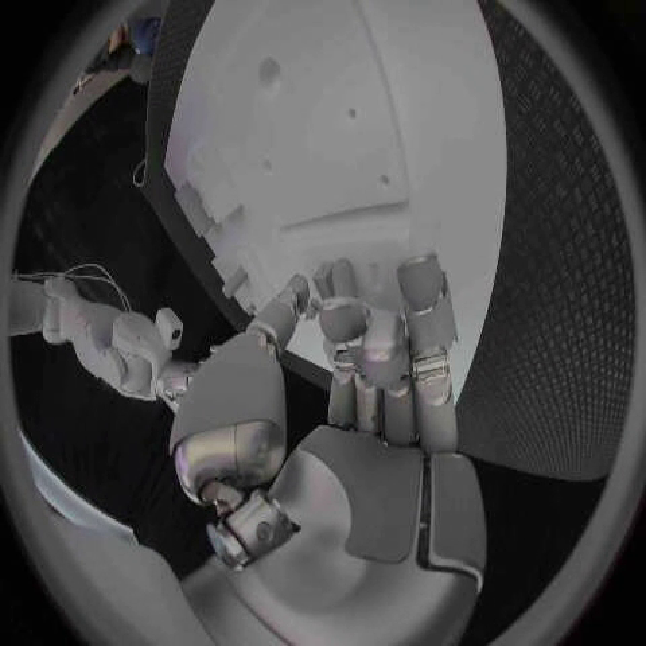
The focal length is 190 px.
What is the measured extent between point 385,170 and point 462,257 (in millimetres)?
60

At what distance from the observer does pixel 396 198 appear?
0.083 metres

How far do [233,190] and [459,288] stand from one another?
0.200 metres

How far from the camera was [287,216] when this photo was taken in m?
0.133

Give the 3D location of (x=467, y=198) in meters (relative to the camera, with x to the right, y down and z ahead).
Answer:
(0.071, -0.050, 0.068)

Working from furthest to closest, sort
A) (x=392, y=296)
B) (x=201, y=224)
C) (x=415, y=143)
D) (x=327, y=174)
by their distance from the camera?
(x=201, y=224)
(x=392, y=296)
(x=327, y=174)
(x=415, y=143)

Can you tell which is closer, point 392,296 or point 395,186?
point 395,186

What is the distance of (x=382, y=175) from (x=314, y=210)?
2.02 inches

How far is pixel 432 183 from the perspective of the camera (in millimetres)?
75

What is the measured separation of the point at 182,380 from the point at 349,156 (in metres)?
0.314

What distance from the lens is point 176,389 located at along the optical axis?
0.230 m

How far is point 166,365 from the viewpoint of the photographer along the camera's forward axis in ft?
0.793

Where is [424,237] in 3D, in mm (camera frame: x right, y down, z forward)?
(58, -41, 96)

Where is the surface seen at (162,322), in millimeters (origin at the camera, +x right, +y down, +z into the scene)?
(-278, -1, 242)

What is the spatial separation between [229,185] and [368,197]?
0.135 metres

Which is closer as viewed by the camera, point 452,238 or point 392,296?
point 452,238

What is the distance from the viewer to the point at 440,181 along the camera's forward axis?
7.1cm

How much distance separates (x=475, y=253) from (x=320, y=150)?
99mm

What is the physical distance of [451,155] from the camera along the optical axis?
6.1cm

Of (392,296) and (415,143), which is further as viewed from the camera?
(392,296)

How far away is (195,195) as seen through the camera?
0.557 feet

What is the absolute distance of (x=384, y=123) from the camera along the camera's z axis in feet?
0.204

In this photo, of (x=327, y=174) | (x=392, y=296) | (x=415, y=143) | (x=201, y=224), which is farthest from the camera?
(x=201, y=224)
